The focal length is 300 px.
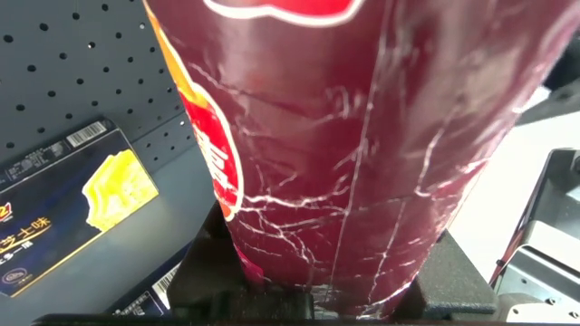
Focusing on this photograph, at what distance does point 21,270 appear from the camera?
0.27 metres

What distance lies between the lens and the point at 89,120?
0.28 metres

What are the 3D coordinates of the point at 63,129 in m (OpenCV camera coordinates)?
(-0.208, -0.035, 0.272)

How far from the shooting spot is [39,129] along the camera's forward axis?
0.26 m

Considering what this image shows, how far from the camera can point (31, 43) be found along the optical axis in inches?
8.95

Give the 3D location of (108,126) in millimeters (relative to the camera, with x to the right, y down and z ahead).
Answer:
(-170, -38, 277)

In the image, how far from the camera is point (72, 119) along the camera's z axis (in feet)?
0.90

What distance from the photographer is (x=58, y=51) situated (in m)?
0.24

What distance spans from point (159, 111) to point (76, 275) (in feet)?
0.62

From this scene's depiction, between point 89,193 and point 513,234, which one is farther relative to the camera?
point 513,234

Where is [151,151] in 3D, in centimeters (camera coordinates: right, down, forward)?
(-16.4, -1.9, 35.3)

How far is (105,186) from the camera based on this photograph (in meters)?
0.29

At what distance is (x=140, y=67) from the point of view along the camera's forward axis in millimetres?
297

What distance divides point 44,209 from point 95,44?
151 mm

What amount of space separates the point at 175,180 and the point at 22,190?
152mm

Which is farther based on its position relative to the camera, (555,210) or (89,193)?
(555,210)

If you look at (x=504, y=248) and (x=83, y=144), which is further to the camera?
(x=504, y=248)

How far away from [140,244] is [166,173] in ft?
0.30

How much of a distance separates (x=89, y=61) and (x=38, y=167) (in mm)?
100

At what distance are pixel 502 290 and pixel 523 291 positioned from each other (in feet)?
0.09

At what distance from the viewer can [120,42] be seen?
273mm
